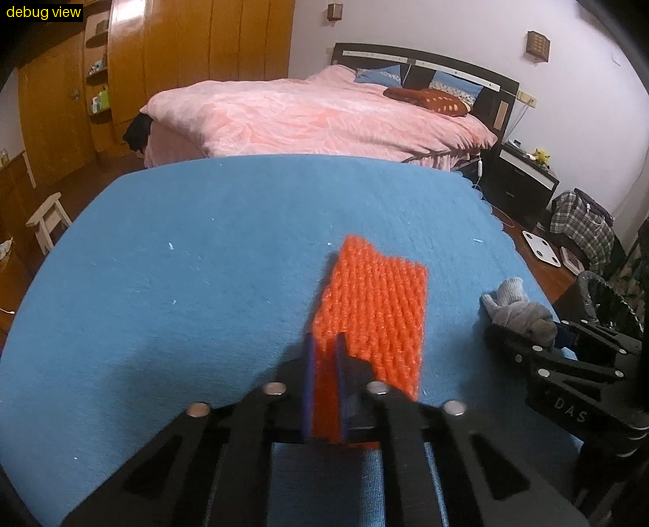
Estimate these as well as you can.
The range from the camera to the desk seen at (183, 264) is 16.7 centimetres.
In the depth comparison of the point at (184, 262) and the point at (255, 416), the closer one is the point at (255, 416).
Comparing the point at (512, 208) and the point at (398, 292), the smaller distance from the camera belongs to the point at (398, 292).
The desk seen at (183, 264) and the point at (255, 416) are 14.4 centimetres apart.
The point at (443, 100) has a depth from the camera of 113.8 centimetres.
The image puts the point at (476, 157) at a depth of 118.4 centimetres.
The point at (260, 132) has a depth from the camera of 39.9 centimetres.
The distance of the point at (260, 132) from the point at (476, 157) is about 138.5 centimetres.
